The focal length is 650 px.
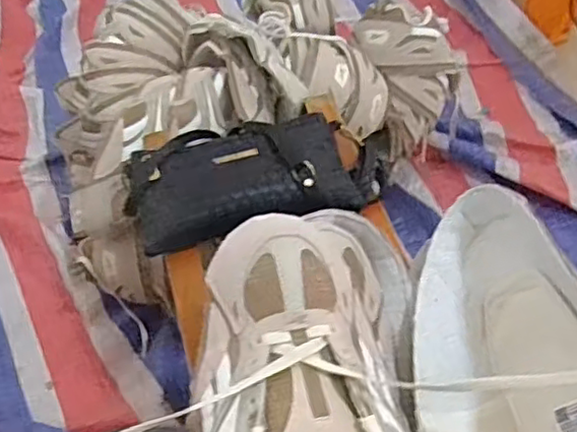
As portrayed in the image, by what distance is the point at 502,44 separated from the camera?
126.7 centimetres

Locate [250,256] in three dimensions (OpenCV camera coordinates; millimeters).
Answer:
(-26, 28, 448)

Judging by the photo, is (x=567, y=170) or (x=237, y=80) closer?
(x=237, y=80)

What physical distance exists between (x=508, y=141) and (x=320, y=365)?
833mm

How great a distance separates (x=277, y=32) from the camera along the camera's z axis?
0.89 m

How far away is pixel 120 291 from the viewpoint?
2.814 feet

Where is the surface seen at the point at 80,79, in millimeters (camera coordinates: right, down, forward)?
(-271, -177, 848)

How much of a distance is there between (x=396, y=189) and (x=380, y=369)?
0.65 m

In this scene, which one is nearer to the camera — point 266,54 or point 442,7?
point 266,54

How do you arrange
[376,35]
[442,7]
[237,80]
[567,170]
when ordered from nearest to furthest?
[237,80] < [376,35] < [567,170] < [442,7]

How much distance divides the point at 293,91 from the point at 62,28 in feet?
2.55

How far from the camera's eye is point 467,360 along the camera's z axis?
19.60 inches

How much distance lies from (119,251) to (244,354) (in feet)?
1.49

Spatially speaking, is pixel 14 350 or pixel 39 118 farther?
pixel 39 118

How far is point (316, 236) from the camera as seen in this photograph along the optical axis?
18.45 inches

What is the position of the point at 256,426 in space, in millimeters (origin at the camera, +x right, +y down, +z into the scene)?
(-19, 126, 387)

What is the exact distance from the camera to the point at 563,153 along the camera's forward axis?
3.614 ft

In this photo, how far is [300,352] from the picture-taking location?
421mm

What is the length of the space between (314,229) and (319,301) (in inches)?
2.36

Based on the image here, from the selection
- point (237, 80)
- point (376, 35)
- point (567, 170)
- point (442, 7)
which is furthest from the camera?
point (442, 7)

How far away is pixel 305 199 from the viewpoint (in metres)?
0.62

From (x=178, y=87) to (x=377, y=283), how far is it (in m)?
0.38

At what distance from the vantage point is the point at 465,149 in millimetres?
1079
